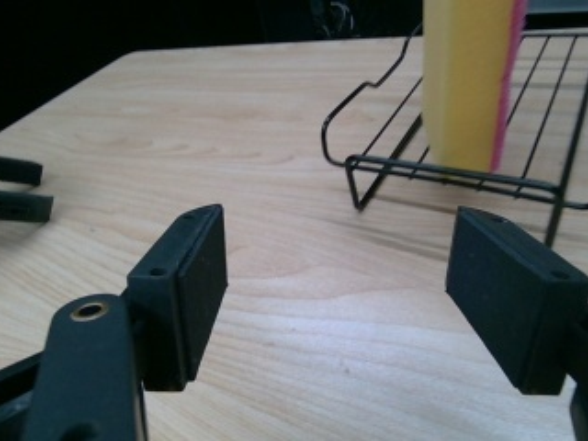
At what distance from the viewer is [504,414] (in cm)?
15.4

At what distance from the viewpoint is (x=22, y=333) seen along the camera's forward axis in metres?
0.25

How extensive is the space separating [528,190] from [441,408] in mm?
139

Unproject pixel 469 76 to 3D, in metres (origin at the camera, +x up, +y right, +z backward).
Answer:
(0.062, 0.075, -0.168)

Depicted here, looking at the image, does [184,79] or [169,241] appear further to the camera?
[184,79]

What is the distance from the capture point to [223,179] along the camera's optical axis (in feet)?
1.07

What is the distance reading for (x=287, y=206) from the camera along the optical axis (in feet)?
0.91

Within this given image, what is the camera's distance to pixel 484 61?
0.535 ft

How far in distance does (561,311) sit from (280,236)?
19.9cm

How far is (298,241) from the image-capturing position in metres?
0.25

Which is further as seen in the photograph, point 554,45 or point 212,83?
point 212,83

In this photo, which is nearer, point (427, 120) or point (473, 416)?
point (473, 416)

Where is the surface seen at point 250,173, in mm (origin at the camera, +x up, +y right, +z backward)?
(38, -34, -321)

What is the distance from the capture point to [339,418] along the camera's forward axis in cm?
16.9

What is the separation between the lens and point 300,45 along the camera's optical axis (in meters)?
0.51

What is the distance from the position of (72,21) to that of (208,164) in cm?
98.8

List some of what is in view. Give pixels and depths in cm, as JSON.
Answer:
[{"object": "sponge", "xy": [467, 83], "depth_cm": 17.1}]

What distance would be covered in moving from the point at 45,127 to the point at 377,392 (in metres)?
0.54
